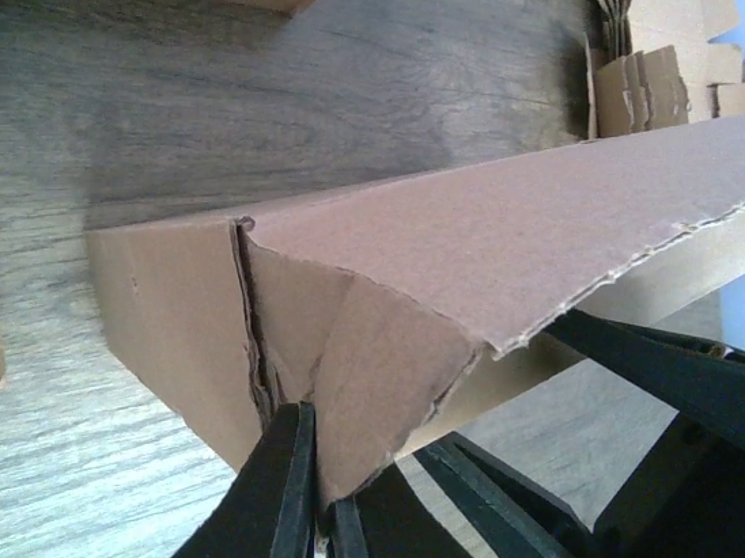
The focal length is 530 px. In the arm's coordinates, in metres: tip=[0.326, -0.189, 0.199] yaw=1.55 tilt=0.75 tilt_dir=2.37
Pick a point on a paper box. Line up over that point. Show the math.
Paper box: at (386, 303)
Where the gripper would land: (238, 399)
Gap right in the picture ≈ -0.005 m (as if seen from straight overhead; perspective puts the point's pixel right of the landing spot)
Gap up in the picture ≈ 0.024 m
Picture right, in the arm's axes = (cos(yaw), sin(yaw)) = (cos(1.55), sin(1.55)) = (0.021, 1.000)
Picture up, in the arm's axes = (-sin(yaw), cos(yaw)) = (-1.000, 0.021)
Move = gap right * picture right + gap up * picture up = -0.005 * (0.021, 1.000) + 0.024 * (-1.000, 0.021) = (-0.024, -0.004) m
Target = tip + move = (0.326, -0.189) + (-0.024, -0.004) = (0.302, -0.193) m
Distance to move = sqrt((-0.024)^2 + (-0.004)^2) = 0.024 m
Already lined up (within 0.02 m)? 0.024 >= 0.02, so no
